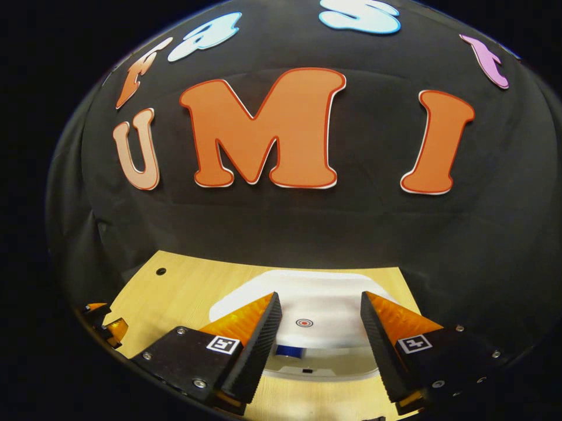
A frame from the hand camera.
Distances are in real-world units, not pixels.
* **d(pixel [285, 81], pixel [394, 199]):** 13.2 inches
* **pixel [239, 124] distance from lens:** 11.4 inches
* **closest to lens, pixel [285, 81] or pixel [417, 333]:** pixel [417, 333]
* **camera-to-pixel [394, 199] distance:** 13.3 inches
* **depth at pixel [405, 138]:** 10.3 inches
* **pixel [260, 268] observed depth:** 22.1 inches
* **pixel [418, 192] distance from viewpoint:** 12.5 inches
